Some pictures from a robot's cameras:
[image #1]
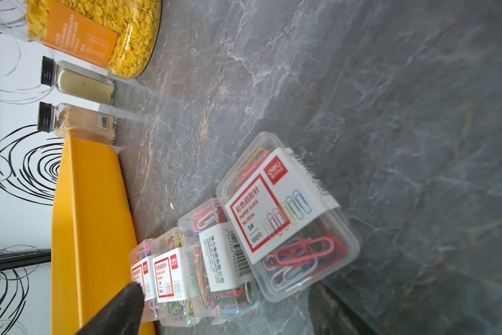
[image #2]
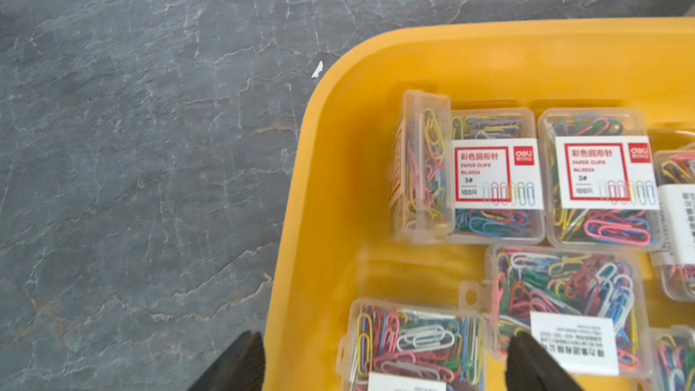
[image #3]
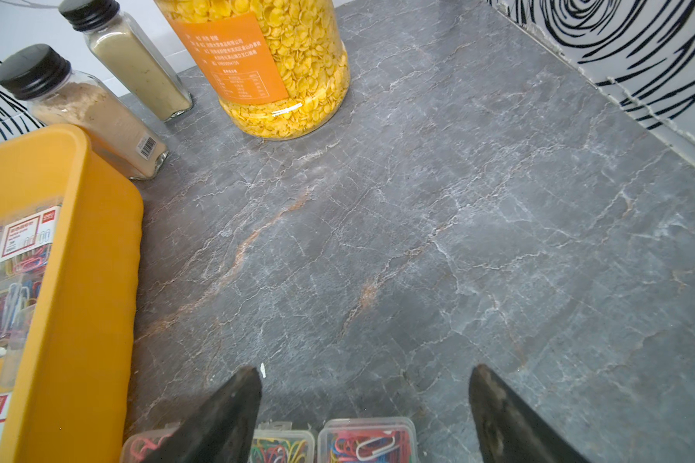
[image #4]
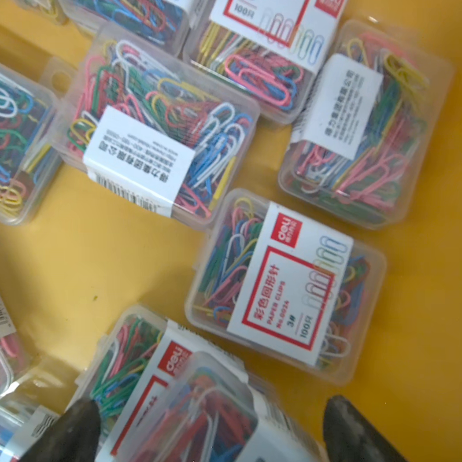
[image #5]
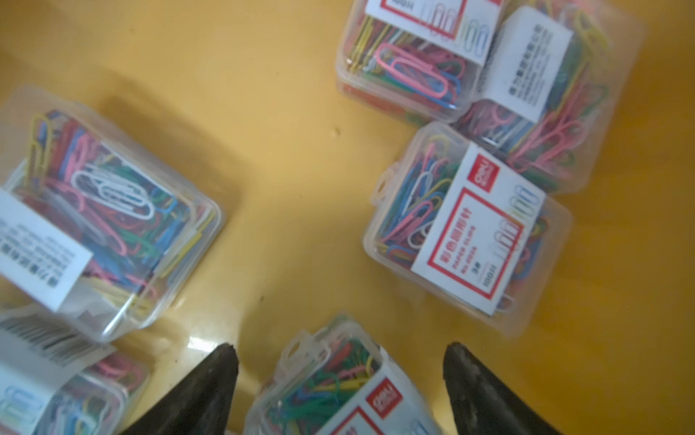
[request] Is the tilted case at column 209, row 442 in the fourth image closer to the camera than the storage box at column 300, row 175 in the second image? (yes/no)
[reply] yes
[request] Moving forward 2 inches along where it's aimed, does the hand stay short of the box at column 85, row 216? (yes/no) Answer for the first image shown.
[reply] yes
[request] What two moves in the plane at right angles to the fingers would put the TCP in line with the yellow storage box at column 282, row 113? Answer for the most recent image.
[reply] left 1.0 inches and up 3.1 inches
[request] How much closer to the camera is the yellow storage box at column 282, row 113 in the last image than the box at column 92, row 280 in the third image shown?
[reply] 2.6 inches
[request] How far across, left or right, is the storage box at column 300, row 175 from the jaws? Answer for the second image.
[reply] left 1.5 inches
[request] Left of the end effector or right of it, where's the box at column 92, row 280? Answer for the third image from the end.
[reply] left
